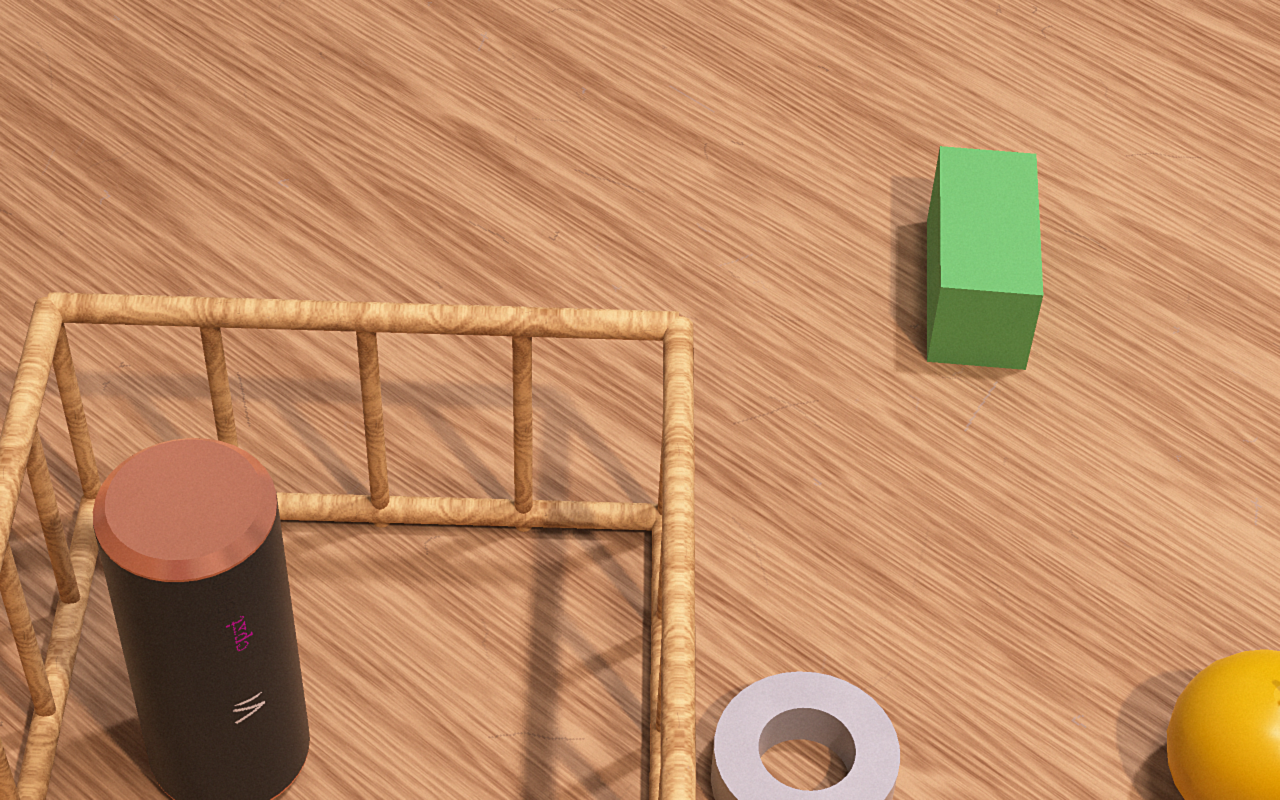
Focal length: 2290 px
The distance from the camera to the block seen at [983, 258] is 87.1 centimeters.
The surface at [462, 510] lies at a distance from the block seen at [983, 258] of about 22.1 centimeters.
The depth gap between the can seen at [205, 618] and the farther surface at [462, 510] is 15.7 centimeters.
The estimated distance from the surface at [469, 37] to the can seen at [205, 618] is 41.6 centimeters.
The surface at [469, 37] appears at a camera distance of 101.1 centimeters.
